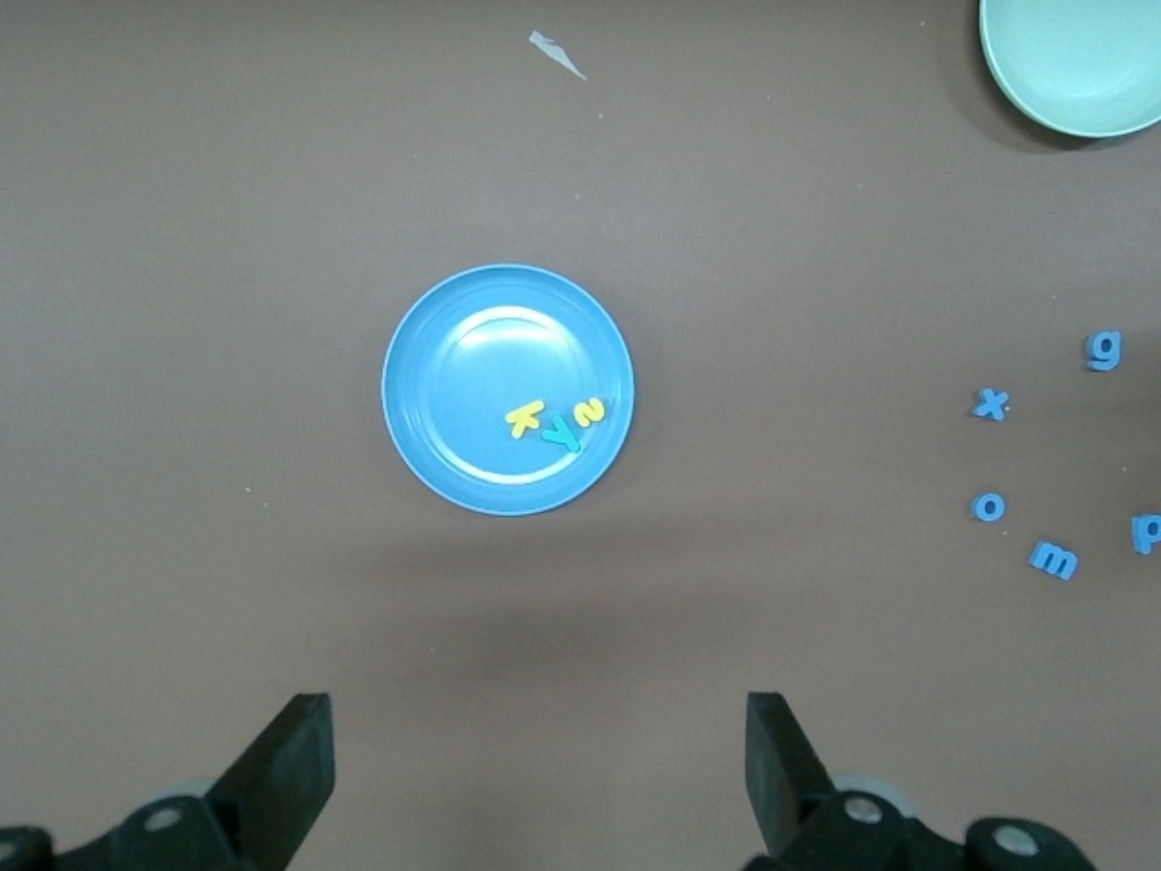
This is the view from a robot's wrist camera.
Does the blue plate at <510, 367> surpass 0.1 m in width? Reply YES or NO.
YES
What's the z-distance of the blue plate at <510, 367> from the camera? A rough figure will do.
It's roughly 57 cm from the lens.
